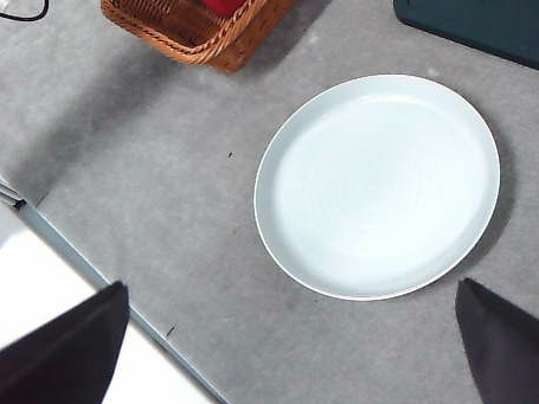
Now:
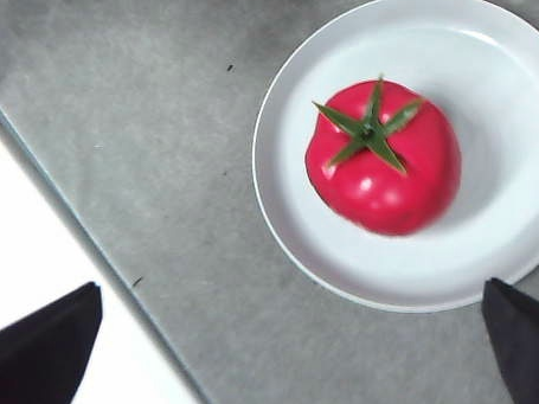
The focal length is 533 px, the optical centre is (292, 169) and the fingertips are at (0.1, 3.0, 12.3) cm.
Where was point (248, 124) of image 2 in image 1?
[248, 192]
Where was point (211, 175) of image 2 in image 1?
[223, 236]
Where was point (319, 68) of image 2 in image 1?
[298, 141]
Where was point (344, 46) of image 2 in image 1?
[315, 123]
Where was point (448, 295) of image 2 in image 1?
[418, 282]
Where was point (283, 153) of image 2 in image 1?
[279, 206]
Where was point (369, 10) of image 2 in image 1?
[329, 94]
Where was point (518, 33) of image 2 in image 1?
[437, 93]
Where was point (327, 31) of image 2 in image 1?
[301, 113]
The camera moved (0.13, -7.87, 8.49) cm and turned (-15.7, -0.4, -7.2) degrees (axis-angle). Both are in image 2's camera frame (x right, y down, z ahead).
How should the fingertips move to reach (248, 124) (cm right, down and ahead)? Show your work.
Same point in image 1: (248, 192)
Lens distortion: small
Corrected for the turn = (248, 192) rotated by (15.7, 0.4, 7.2) degrees = (257, 38)
Shift in y = 38 − 124 = -86 px
Pixels from centre = 38 − 169 = -131 px
Depth = (focal length × move down − pixels from centre × move ahead) / shift = (533 × (-7.87) − (-131) × 8.49) / (-86) = (-4194.71 − (-1112.19)) / (-86) = -3082.52 / (-86) = 35.8 cm
Right of the camera = (x − centre x) × depth / focal length = (248 − 292) × 35.8 / 533 = -3.0 cm
Down from the camera = (y − centre y) × depth / focal length = (124 − 169) × 35.8 / 533 = -3.0 cm
From the fingertips = (right, down, depth) − fingertips = (-3.0, -3.0, 35.8) − (0.1, 3.0, 12.3) = (-3.1, -6.0, 23.5) cm
If I closed now, would that point be between the fingertips? no
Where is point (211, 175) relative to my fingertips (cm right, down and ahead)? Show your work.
Same point in image 1: (223, 236)
Lens distortion: small
Corrected for the turn = (223, 236) rotated by (15.7, 0.4, 7.2) degrees = (228, 80)
Shift in y = 80 − 175 = -95 px
Pixels from centre = 80 − 169 = -89 px
Depth = (focal length × move down − pixels from centre × move ahead) / shift = (533 × (-7.87) − (-89) × 8.49) / (-95) = (-4194.71 − (-755.61)) / (-95) = -3439.1 / (-95) = 36.2 cm
Right of the camera = (x − centre x) × depth / focal length = (211 − 292) × 36.2 / 533 = -5.5 cm
Down from the camera = (y − centre y) × depth / focal length = (175 − 169) × 36.2 / 533 = 0.4 cm
From the fingertips = (right, down, depth) − fingertips = (-5.5, 0.4, 36.2) − (0.1, 3.0, 12.3) = (-5.6, -2.6, 23.9) cm
If I closed now, would that point be between the fingertips? no
